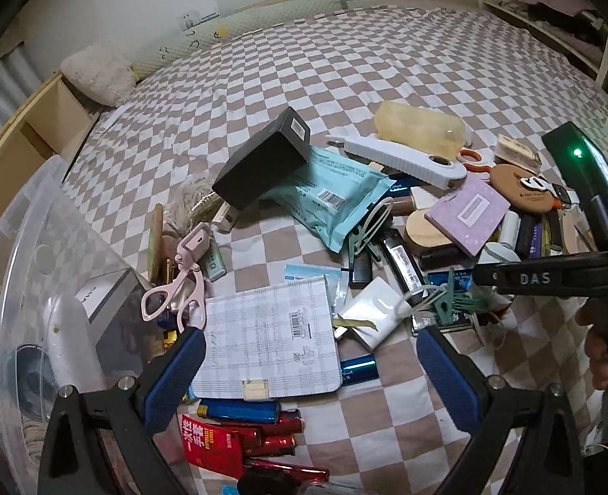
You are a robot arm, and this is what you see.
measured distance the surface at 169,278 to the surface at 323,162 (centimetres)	21.8
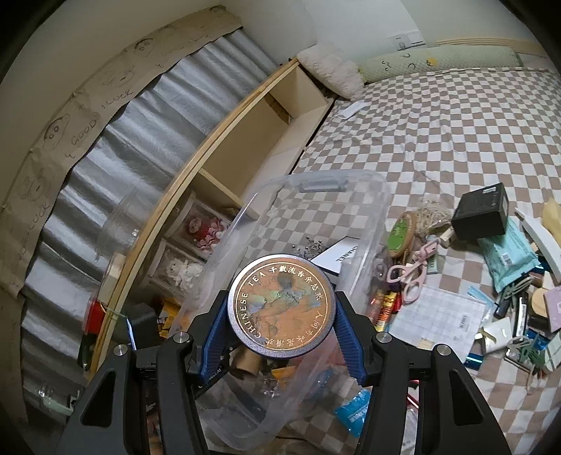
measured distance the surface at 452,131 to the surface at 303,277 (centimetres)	63.1
